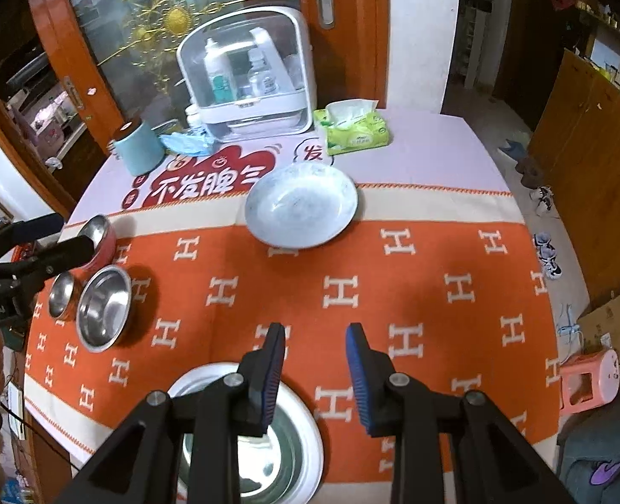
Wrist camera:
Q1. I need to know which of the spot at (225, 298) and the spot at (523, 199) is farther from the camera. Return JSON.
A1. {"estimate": "spot at (523, 199)"}

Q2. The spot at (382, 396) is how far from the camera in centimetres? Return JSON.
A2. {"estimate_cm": 7.2}

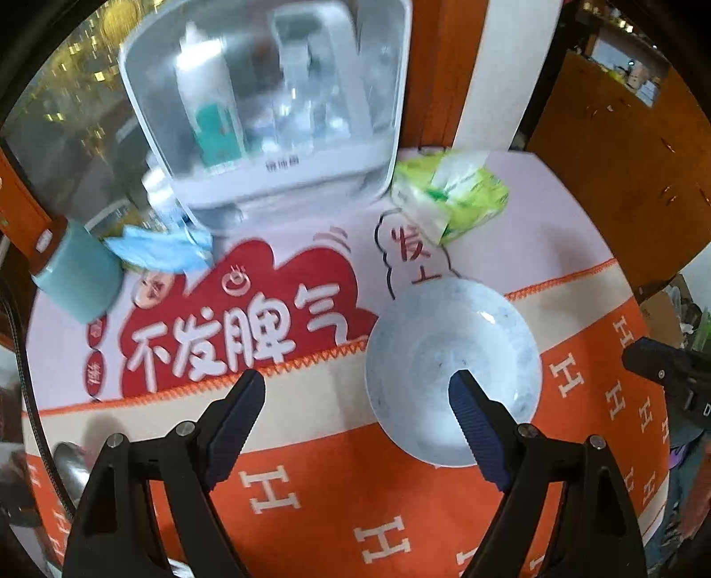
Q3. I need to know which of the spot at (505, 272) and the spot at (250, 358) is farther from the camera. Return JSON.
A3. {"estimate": "spot at (505, 272)"}

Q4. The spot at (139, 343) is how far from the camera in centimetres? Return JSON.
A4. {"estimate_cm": 24.9}

